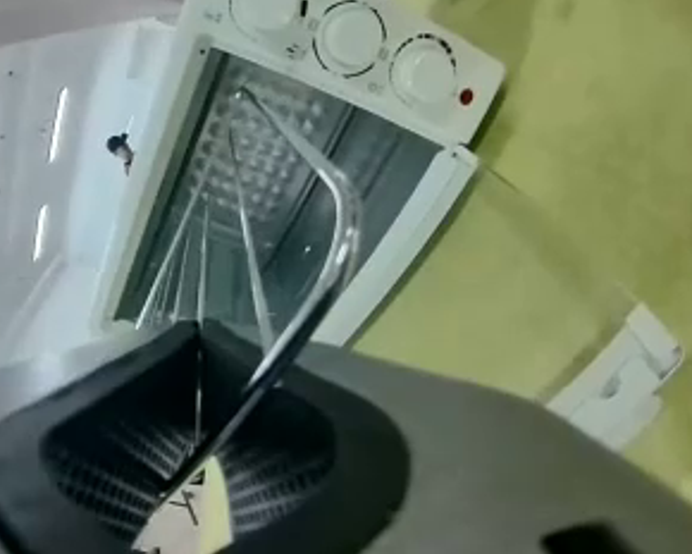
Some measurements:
Between the spot at (385, 318) and the spot at (478, 290), which is nearer the lens?
spot at (478, 290)
What's the depth of the spot at (516, 84) in this frame? (in inches) Number only.
11.6
Can you tell me which is farther away, the spot at (75, 20) or the spot at (402, 256)?
spot at (75, 20)
What is the depth value of the spot at (471, 149)? (in inches) Number only.
13.2
So how far away from us is the spot at (230, 37) in this picture? (in inches) Number only.
7.9
what's the real distance the spot at (230, 37) to the spot at (478, 290)
(in inches) Number only.
10.3
